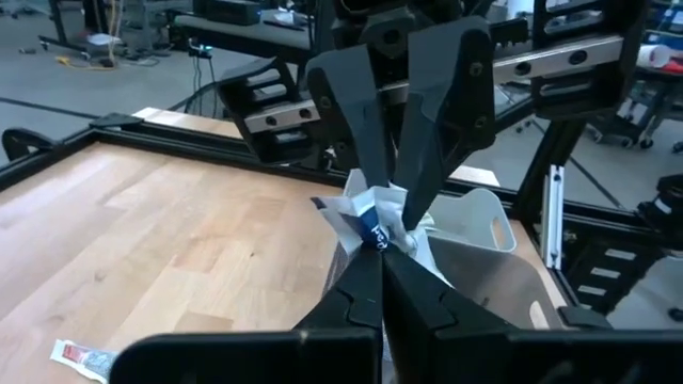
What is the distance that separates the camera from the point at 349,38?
0.16 m

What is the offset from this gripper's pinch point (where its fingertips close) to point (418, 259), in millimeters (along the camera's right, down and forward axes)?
(15, 2, 5)

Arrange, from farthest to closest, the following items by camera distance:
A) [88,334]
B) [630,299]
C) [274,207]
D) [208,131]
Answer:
[630,299]
[208,131]
[274,207]
[88,334]

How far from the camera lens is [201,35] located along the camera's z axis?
920 mm

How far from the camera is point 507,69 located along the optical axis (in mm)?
147

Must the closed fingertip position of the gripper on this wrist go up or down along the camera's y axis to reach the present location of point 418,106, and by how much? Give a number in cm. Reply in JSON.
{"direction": "up", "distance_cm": 5.2}

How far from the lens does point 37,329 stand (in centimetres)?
29.1

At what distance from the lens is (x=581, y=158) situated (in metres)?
3.23

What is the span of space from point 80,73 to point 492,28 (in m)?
4.17

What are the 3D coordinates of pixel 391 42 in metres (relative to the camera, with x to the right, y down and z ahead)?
(0.021, -0.070, 0.158)

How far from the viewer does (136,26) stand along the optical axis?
12.730 feet

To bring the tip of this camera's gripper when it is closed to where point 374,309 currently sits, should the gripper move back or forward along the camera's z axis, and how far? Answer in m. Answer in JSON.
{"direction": "back", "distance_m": 0.044}

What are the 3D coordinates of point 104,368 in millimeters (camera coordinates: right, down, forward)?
(-191, 137, 271)

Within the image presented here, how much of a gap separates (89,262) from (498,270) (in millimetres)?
431

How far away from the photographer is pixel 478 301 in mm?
382

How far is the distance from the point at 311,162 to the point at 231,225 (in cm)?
17.9

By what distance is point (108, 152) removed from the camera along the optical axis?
0.55m

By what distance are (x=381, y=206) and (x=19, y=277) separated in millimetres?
403

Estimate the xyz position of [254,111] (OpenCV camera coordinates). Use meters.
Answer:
(-0.049, -0.046, 0.188)

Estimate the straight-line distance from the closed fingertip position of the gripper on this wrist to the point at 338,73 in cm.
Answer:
8.0

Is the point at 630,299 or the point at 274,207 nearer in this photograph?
the point at 274,207

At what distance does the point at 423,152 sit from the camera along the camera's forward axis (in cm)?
11.6

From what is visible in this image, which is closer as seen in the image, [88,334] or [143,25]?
[88,334]

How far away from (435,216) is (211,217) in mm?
298

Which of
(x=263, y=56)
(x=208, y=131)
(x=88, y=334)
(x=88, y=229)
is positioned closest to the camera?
(x=88, y=334)

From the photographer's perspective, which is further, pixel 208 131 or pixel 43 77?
pixel 43 77

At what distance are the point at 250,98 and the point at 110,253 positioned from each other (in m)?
0.30
